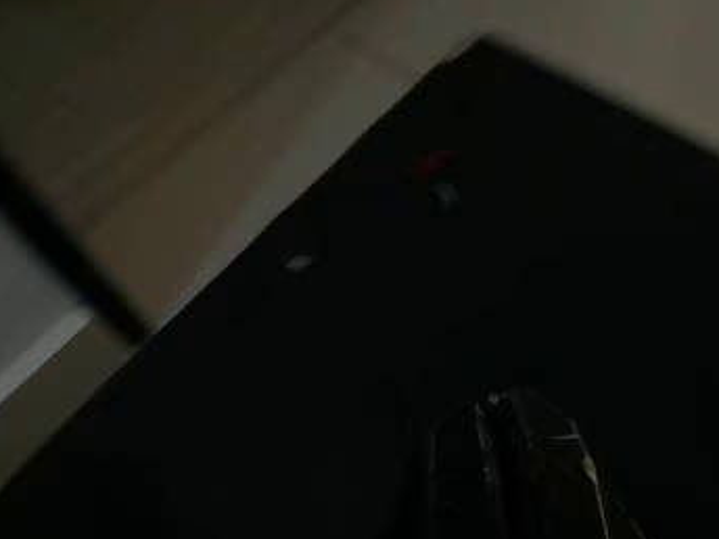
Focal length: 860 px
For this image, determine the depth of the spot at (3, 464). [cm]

Approximately 86.7cm.

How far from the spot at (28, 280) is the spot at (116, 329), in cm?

Approximately 11.8cm.

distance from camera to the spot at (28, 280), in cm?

Approximately 79.7cm.

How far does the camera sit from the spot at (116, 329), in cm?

Approximately 89.2cm.

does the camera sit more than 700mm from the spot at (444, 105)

Yep.

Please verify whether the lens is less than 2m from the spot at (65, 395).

Yep.

